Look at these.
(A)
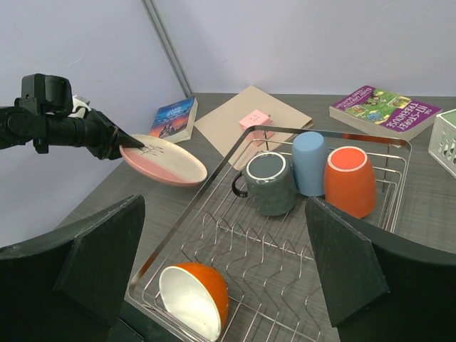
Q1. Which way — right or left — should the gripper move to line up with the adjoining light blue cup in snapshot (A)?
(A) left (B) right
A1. (B) right

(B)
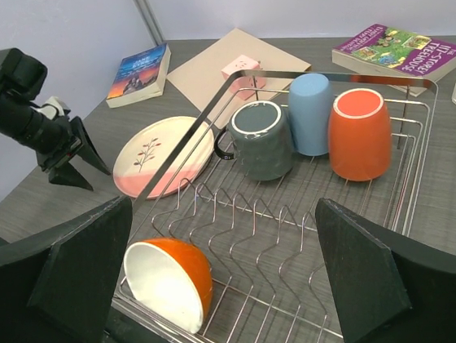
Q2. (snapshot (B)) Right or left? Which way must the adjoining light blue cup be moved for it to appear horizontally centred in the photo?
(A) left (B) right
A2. (A) left

